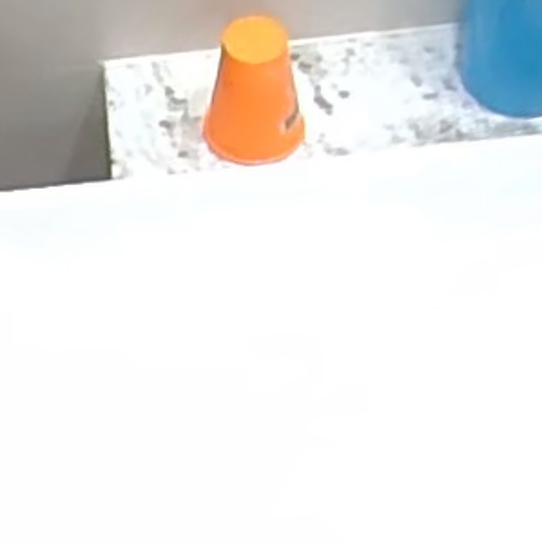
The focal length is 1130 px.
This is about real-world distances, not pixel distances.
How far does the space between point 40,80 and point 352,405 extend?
246 mm

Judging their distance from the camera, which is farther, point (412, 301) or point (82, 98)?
point (82, 98)

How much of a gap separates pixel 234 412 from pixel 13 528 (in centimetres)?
12.4

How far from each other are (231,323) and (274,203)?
0.07 meters

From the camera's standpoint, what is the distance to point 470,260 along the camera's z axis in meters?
0.53

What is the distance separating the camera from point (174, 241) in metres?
0.53

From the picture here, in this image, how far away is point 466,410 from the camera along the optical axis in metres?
0.54

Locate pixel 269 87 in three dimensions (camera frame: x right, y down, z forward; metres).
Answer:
(-0.001, -0.088, 0.539)

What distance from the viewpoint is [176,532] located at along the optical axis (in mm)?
570

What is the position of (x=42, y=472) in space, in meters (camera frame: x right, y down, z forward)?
(-0.113, 0.099, 0.563)

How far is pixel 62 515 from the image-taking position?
0.57 m

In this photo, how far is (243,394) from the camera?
560 mm

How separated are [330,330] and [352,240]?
47 millimetres

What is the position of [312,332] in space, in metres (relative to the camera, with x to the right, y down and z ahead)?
(0.019, 0.029, 0.550)

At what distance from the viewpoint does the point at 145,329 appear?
0.55 metres

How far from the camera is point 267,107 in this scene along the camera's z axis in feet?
1.80

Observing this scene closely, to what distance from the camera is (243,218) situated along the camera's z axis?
52.7 centimetres

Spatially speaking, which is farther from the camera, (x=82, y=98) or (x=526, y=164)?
(x=82, y=98)

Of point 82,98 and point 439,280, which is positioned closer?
point 439,280

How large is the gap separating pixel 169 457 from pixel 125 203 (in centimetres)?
13.2

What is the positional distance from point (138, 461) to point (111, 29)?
23.1cm
